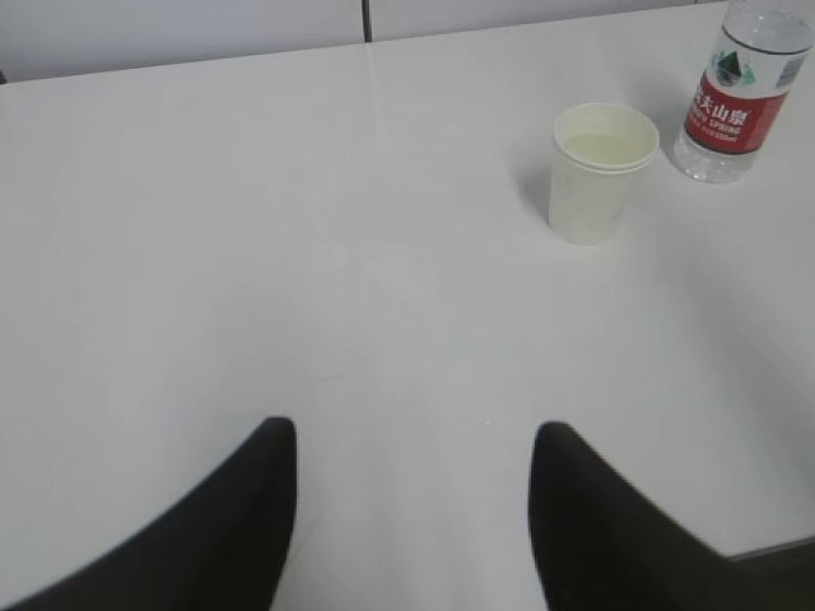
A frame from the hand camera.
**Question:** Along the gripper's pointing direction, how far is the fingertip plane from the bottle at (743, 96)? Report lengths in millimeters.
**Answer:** 376 millimeters.

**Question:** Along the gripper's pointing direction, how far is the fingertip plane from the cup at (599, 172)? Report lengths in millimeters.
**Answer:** 305 millimeters.

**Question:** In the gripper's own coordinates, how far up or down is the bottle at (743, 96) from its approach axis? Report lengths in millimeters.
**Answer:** Up 43 millimeters.

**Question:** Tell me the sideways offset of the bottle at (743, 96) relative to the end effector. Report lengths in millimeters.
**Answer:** Right 235 millimeters.

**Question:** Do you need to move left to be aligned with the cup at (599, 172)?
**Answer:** No.

